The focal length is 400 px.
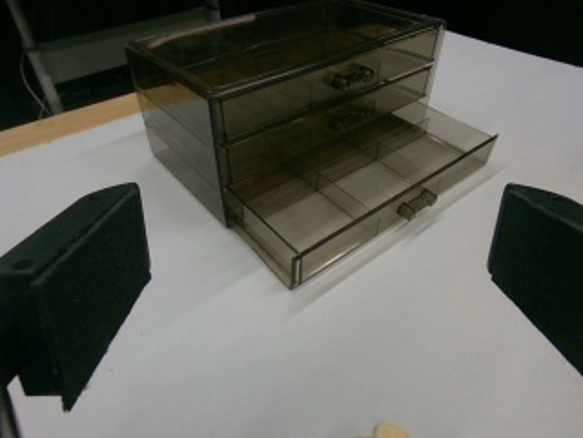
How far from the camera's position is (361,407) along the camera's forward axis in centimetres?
20.2

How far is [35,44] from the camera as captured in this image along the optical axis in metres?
1.442

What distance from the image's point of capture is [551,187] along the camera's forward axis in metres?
0.336

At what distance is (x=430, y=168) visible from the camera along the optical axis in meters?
0.354

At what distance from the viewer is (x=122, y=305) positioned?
82 mm

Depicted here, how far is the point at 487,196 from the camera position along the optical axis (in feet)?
1.074

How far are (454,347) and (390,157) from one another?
0.626 ft

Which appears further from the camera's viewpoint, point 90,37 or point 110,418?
point 90,37

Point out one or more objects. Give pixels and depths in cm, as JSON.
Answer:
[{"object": "box", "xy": [288, 83], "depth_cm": 26.0}]

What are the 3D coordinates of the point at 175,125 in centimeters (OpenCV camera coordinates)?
(-8.4, -6.8, 28.7)

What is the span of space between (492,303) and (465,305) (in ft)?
0.058

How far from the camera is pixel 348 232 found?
261mm

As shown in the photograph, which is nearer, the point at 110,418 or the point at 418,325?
the point at 110,418

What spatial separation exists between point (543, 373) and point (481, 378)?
3.5 centimetres

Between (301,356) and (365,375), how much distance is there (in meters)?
0.036

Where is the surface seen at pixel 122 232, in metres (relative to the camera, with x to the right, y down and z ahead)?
(-0.035, 0.003, 0.081)

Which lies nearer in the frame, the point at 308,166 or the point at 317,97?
the point at 317,97

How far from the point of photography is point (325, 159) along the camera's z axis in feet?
1.166
